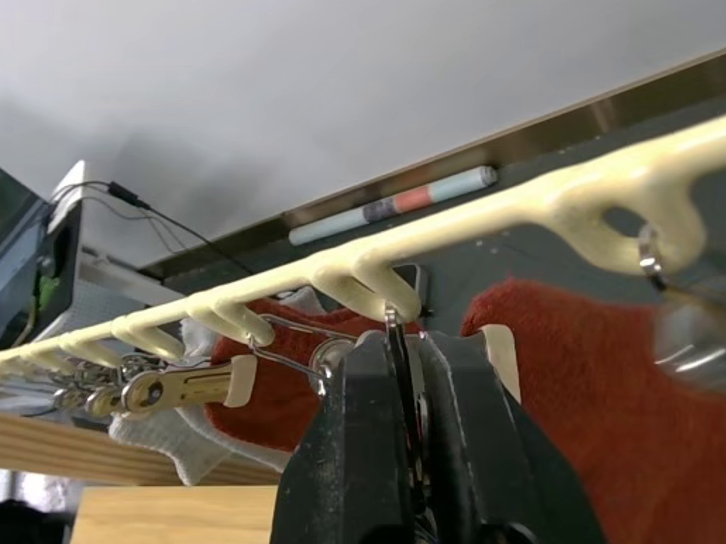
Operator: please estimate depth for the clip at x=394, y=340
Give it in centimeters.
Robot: 9.0 cm
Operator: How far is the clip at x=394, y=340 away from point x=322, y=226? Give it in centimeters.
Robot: 133.1 cm
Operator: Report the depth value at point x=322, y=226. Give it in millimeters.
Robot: 1410 mm
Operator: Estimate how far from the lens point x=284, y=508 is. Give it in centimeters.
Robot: 6.3 cm
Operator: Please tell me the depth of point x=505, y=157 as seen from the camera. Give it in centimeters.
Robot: 116.7 cm
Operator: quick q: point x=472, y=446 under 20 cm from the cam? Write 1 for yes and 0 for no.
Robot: 1
